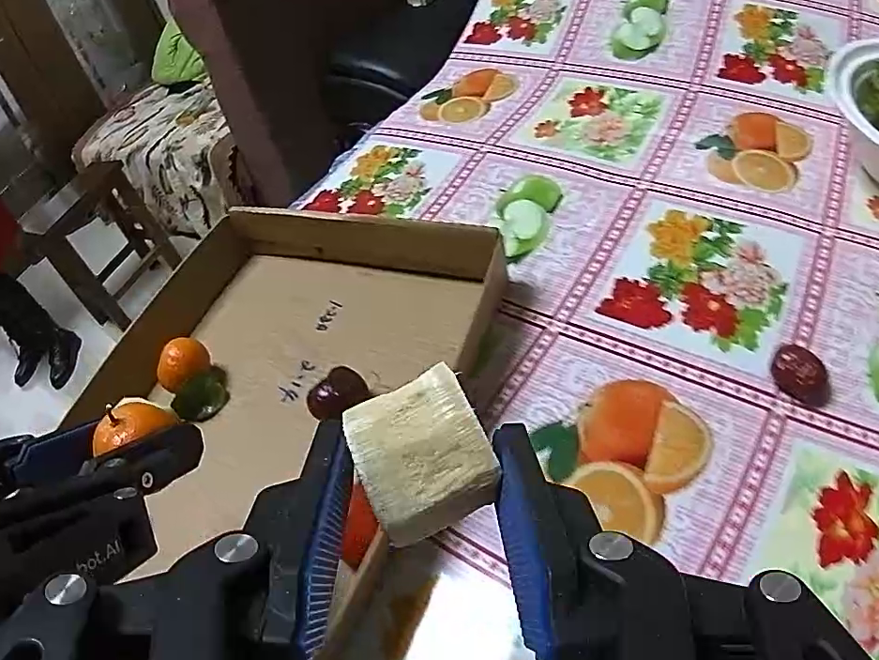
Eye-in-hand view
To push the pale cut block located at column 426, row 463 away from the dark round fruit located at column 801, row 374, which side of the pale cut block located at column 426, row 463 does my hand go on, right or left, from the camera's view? right
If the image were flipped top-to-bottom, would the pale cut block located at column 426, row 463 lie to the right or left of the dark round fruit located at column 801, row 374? left
